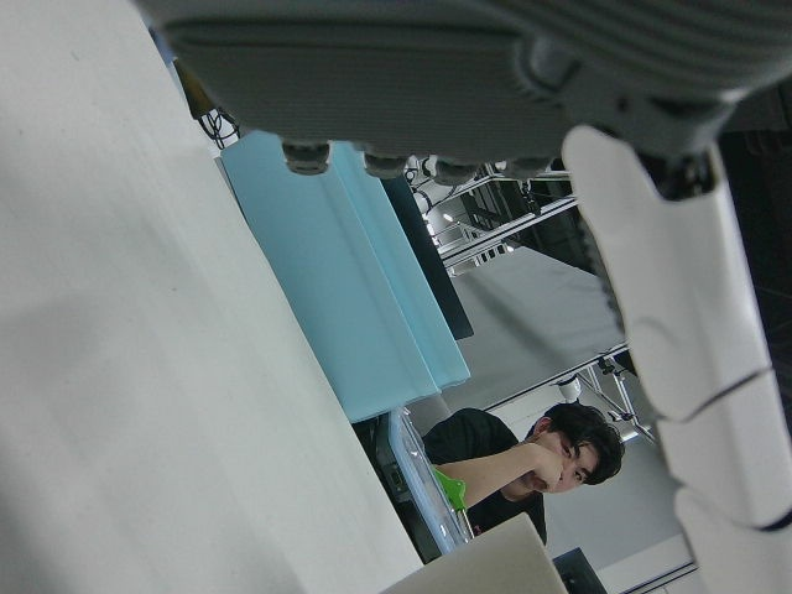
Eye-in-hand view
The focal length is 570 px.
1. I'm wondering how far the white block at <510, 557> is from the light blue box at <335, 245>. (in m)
0.356
